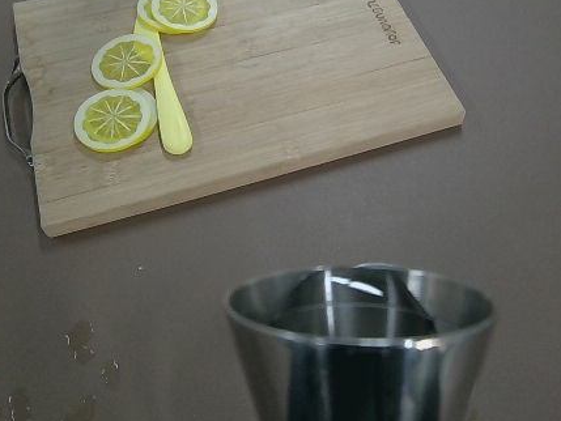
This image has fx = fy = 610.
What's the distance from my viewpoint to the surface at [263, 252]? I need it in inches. 17.0
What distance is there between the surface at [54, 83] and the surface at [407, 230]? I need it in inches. 11.9
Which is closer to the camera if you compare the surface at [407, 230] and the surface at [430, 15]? surface at [407, 230]
